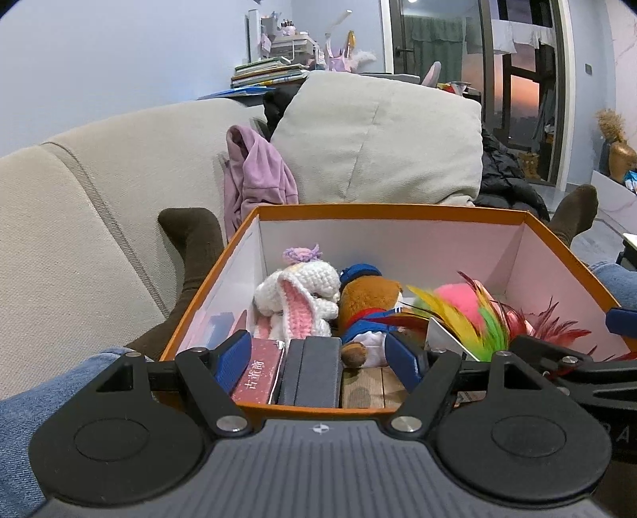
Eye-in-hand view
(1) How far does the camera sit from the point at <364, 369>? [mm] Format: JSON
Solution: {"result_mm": 192}
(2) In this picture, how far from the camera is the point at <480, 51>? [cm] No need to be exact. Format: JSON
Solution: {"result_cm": 209}
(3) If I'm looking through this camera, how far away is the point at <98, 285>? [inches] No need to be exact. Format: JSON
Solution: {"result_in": 10}
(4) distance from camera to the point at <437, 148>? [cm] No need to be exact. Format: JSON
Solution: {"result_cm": 49}
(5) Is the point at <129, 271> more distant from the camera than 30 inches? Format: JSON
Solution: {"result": false}
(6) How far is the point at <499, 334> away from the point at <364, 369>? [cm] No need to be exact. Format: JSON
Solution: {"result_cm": 9}
